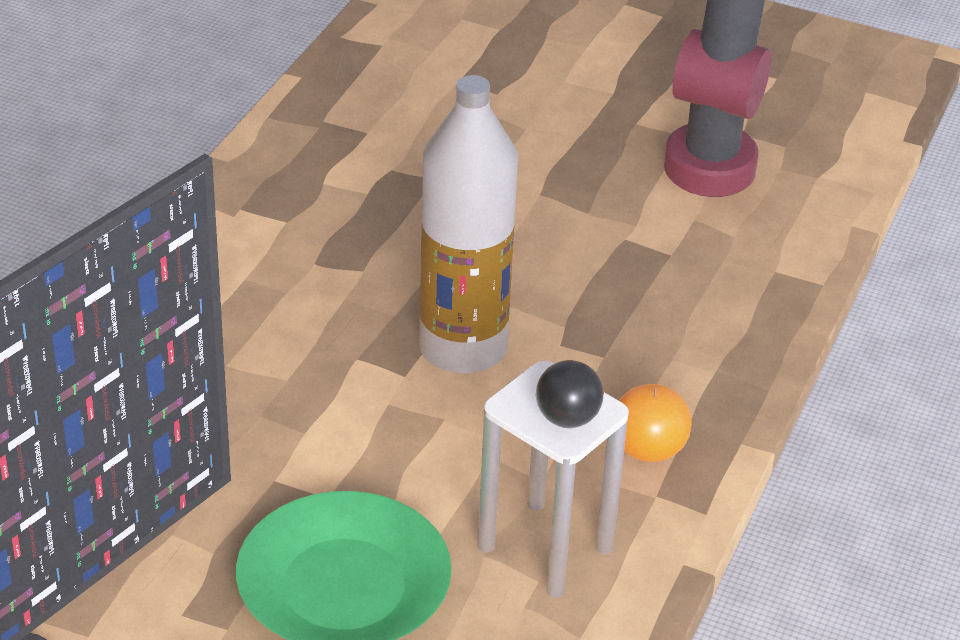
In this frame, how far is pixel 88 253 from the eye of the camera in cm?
153.3

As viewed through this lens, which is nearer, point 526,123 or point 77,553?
point 77,553

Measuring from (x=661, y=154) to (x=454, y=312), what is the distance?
0.441 meters

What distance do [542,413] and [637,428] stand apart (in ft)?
0.699

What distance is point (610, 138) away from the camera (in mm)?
2407

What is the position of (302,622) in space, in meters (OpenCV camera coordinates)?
(-0.152, 0.260, 1.845)

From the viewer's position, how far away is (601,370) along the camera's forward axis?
211.3cm

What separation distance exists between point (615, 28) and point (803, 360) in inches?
24.07

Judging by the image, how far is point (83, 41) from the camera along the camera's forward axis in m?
3.636

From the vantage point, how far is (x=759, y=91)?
228.2cm

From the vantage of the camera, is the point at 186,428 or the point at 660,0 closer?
the point at 186,428

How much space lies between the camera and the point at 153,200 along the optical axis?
156.5 centimetres

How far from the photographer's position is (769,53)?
2.271 meters

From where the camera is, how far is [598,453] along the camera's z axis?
202.4 cm

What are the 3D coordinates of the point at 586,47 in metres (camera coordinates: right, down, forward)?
(0.126, -0.323, 2.544)

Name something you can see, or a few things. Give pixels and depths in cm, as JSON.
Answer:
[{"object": "bottle", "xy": [467, 235], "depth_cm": 199.0}, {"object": "ball", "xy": [569, 394], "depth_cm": 176.2}]

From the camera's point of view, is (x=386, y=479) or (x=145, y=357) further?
(x=386, y=479)

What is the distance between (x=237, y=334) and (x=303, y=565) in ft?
1.058
